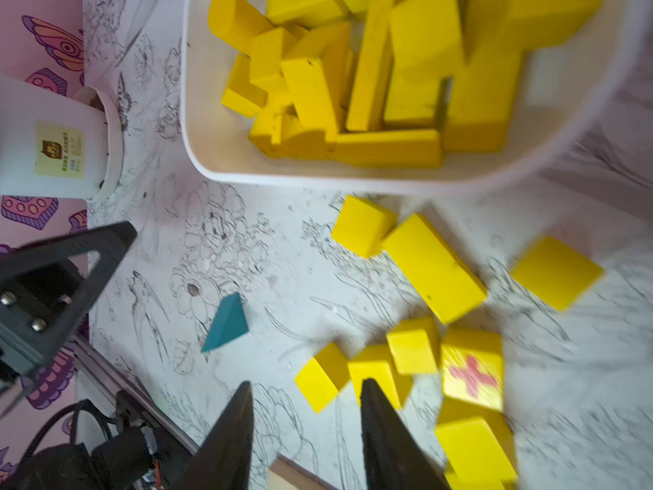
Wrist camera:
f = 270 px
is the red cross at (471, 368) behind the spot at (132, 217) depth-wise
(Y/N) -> N
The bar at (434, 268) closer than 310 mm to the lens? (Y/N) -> Y
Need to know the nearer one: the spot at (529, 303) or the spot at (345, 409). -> The closer one is the spot at (529, 303).
